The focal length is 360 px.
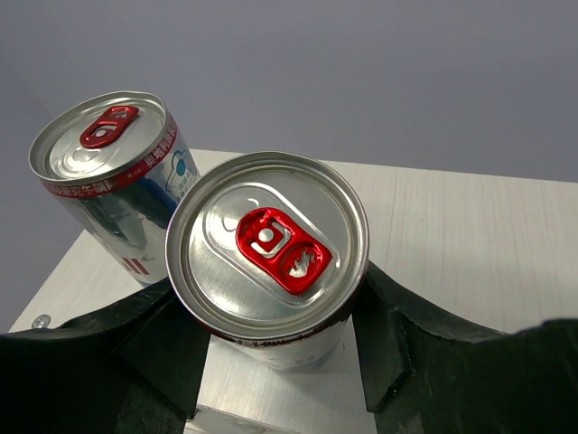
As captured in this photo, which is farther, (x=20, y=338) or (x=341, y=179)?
(x=341, y=179)

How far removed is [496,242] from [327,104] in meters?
0.231

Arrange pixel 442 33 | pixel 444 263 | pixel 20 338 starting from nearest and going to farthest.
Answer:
pixel 20 338, pixel 444 263, pixel 442 33

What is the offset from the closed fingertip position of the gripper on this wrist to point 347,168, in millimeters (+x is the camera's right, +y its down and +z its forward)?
(45, -55, 131)

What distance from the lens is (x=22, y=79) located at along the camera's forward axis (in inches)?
21.43

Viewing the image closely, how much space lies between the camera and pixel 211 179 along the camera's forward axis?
114mm

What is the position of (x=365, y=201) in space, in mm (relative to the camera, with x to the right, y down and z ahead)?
(50, -10, 257)

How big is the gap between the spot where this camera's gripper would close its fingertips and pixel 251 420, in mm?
93

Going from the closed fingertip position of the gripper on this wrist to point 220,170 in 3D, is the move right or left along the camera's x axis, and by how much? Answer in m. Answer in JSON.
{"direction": "left", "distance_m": 0.019}

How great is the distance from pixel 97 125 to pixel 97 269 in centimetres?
15.6

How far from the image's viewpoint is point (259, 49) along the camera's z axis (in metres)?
0.362

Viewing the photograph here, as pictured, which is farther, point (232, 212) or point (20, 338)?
point (232, 212)

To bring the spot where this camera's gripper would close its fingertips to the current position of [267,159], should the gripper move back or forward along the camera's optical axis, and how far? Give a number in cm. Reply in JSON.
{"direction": "back", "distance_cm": 3.3}

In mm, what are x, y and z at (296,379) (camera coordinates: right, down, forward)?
(0, 87, 188)

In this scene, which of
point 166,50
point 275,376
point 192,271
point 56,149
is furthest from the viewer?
point 166,50

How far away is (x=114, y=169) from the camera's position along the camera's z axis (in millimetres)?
113

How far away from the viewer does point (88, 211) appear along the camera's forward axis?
0.122 metres

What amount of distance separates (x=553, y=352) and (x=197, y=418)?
0.200 metres

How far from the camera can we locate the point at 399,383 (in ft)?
0.234

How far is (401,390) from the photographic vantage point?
7.1cm

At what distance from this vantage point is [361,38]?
0.317m

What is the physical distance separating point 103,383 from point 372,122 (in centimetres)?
36.4

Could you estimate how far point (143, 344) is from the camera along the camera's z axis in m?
0.076

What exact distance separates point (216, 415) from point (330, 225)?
139 mm

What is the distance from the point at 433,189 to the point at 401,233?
4.7 cm

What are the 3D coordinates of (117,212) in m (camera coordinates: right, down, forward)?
(-0.063, -0.001, 0.124)

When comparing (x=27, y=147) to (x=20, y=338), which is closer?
(x=20, y=338)
